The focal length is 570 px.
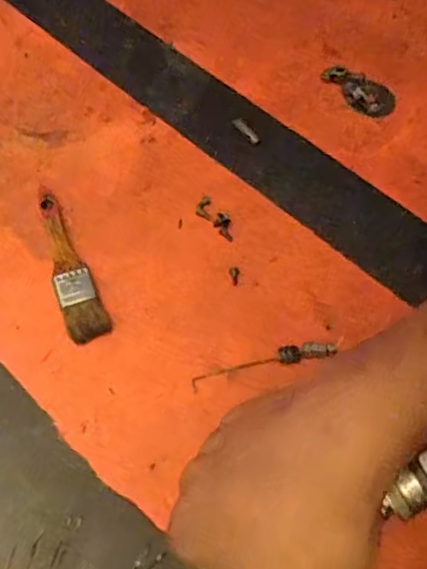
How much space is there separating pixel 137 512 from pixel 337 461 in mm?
287

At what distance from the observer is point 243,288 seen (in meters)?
0.559

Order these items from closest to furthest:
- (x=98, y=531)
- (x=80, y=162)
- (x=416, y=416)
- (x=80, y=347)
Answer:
(x=416, y=416) → (x=98, y=531) → (x=80, y=347) → (x=80, y=162)

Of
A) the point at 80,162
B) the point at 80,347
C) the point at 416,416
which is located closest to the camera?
the point at 416,416

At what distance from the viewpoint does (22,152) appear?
0.607 m

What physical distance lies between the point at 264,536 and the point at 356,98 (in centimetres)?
57.2

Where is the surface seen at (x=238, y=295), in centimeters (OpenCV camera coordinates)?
(2.4, 0.9, 55.7)

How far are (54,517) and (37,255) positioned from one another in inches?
9.14

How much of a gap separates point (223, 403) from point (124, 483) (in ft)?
0.339

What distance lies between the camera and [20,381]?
50.2cm

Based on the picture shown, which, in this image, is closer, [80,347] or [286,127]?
[80,347]

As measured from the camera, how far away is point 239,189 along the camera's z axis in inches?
23.74

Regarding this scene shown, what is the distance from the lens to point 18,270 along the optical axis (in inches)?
21.59

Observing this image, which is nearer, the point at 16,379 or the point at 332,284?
the point at 16,379

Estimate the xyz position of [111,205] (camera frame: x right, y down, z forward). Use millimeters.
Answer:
(-109, -85, 598)

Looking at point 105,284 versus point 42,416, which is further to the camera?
point 105,284

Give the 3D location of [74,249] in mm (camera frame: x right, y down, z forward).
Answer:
(-137, -35, 555)

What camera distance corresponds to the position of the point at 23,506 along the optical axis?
0.462m

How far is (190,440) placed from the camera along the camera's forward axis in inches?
19.48

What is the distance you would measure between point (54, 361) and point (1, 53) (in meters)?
0.406

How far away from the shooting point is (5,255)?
1.818 feet

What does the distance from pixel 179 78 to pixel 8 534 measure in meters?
0.509

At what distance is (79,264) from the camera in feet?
1.780
